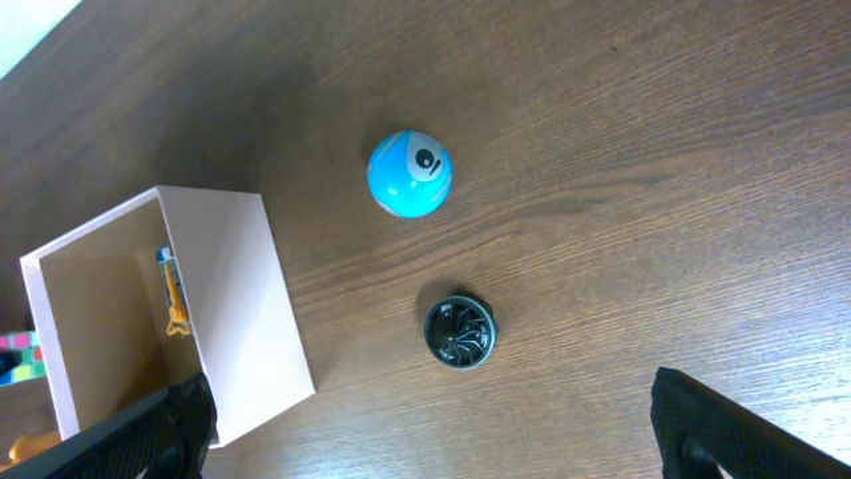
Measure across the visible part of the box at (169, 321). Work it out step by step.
Actual span ≈ 22.0 cm
Edges: (45, 355), (286, 290)
Span in the image = √((286 - 45)² + (355 - 290)²) = 250 px
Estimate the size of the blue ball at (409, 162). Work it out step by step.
Actual span ≈ 5.8 cm
Edges: (409, 131), (409, 217)
Span in the image = 217 - 131 = 86 px
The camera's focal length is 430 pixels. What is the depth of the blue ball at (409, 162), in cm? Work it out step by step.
Depth = focal length · actual span / span in the image = 430 · 5.8 / 86 = 29.0 cm
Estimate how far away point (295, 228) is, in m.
0.387
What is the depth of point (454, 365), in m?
0.309
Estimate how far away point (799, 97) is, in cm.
24.6
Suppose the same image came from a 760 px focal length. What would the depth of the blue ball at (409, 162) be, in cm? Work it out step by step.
Depth = focal length · actual span / span in the image = 760 · 5.8 / 86 = 51.3 cm
